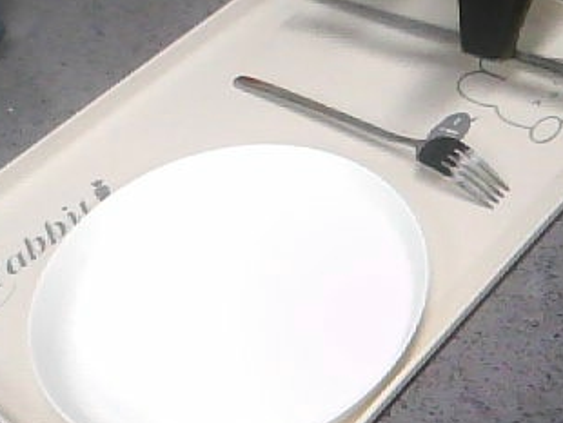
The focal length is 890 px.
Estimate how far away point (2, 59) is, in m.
0.582
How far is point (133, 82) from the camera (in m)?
0.529
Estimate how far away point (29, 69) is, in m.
0.570
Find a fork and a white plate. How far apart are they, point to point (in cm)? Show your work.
Fork: at (451, 157), depth ~ 44.4 cm
White plate: at (237, 296), depth ~ 41.9 cm
Difference in the image plane ~ 12.5 cm
Depth difference = 44.4 - 41.9 = 2.5 cm
Total distance = sqrt(difference in the image plane**2 + depth difference**2) = sqrt(12.5**2 + 2.5**2) = 12.7 cm
